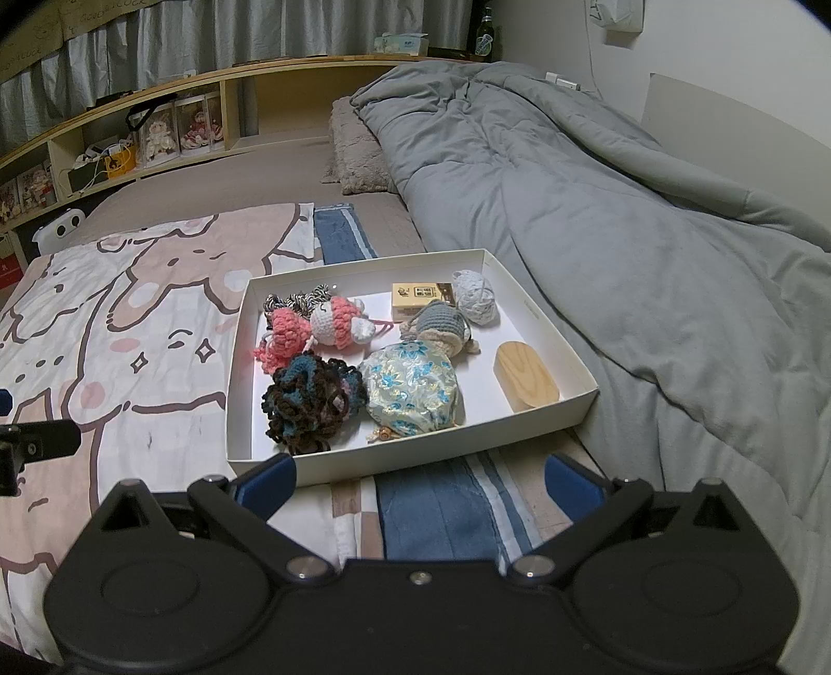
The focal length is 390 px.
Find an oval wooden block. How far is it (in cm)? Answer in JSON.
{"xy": [527, 382], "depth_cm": 35.8}
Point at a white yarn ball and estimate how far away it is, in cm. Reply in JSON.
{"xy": [476, 296], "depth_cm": 43.2}
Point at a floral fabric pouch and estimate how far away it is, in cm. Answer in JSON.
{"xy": [411, 395], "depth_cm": 32.9}
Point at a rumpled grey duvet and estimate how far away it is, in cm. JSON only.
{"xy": [624, 218], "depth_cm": 41.4}
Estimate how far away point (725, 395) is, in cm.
23.1
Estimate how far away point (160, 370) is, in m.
0.38
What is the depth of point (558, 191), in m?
0.48
